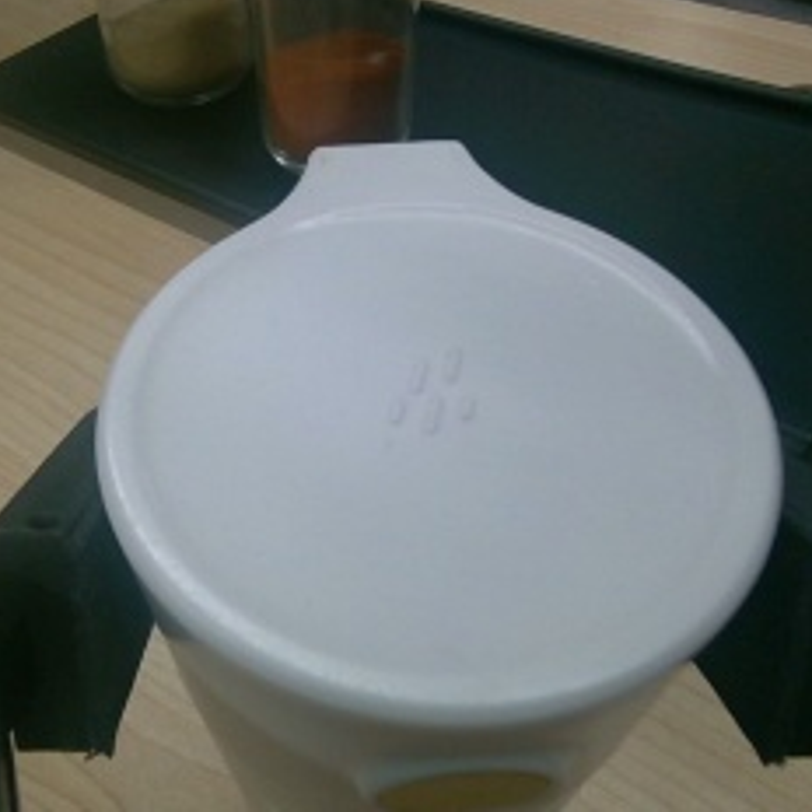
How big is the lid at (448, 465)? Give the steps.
Actual size ≈ 6.4 cm
Endpoints: (162, 293), (717, 627)
Size in pixels = sqrt((717 - 162)^2 + (627 - 293)^2) = 648 px
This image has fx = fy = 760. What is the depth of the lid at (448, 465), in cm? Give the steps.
Depth = focal length * actual size / size in pixels = 760 * 6.4 / 648 = 7.5 cm
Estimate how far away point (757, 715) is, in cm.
7.8
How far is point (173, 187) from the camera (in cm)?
35.3
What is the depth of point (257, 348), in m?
0.08
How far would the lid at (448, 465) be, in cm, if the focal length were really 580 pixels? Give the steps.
Depth = focal length * actual size / size in pixels = 580 * 6.4 / 648 = 5.7 cm
